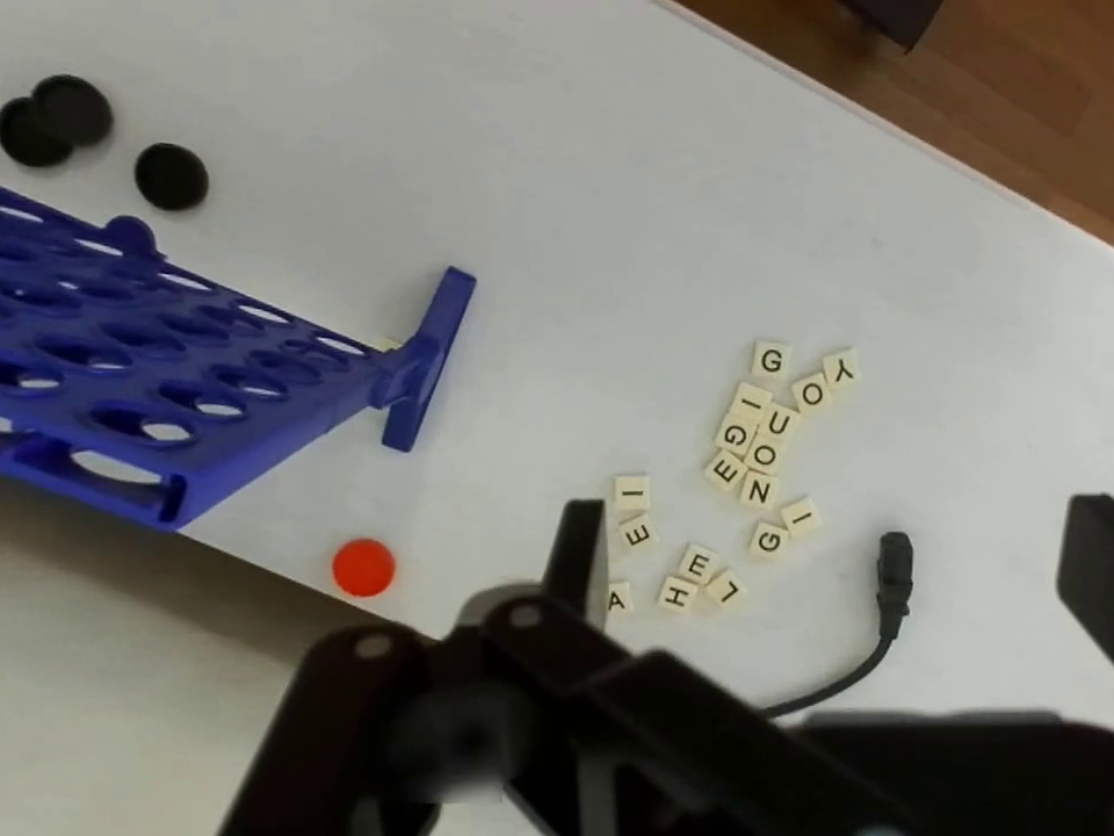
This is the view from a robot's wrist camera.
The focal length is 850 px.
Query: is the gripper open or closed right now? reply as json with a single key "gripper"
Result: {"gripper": "open"}
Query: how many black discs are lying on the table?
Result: three black discs
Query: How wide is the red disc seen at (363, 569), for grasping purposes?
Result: around 3.5 centimetres
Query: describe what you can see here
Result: a white table seen from above, with a blue plastic frame full of round holes on the left and some round black and red discs near it. a bunch of cream letter tiles is scattered to the right of the frame, next to a black cable with a plug on its end. dark gripper parts cover the bottom of the view, and a bit of wooden floor shows in the top right corner.
